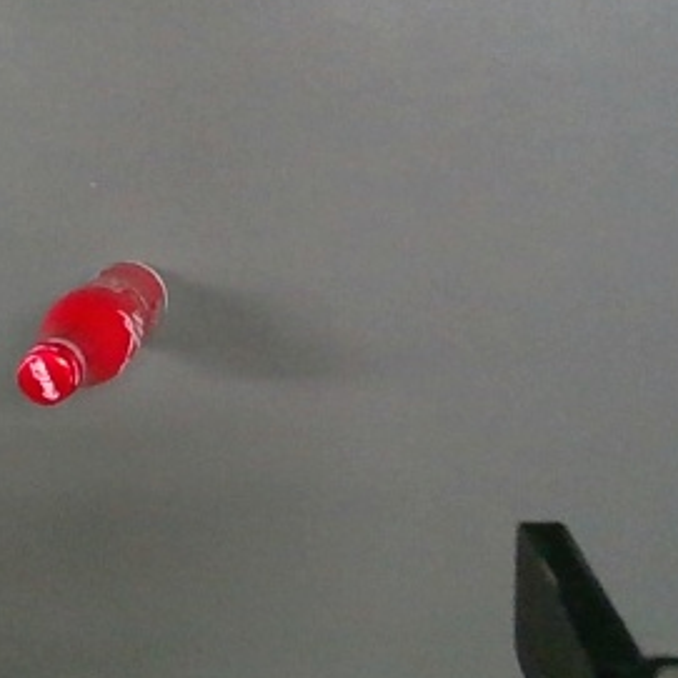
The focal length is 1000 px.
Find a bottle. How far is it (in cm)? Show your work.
Position in the image: (88, 336)
Opposite edges: (50, 307), (131, 362)
Span in pixels = √((131 - 50)² + (362 - 307)²) = 98 px
True span ≈ 5.3 cm
Depth = focal length · true span / span in pixels = 1000 · 5.3 / 98 = 54.1 cm
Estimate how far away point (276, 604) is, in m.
0.653
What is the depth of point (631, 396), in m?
0.625
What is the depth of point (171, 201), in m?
0.624
